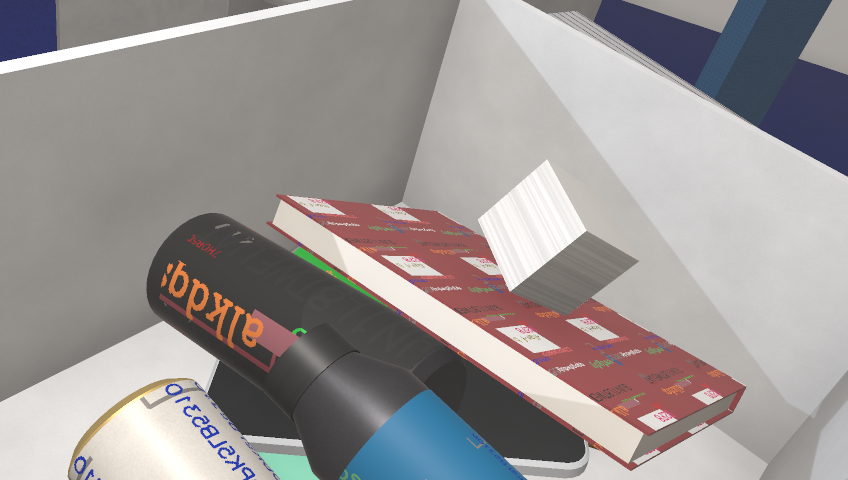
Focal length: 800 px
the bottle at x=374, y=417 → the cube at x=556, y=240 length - 0.110 meters
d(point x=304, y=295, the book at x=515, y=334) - 0.080 meters
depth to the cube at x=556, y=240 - 0.303 meters
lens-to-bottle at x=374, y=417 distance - 0.230 meters
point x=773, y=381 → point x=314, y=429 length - 0.303 meters
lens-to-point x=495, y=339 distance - 0.279 meters
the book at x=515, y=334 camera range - 0.286 meters
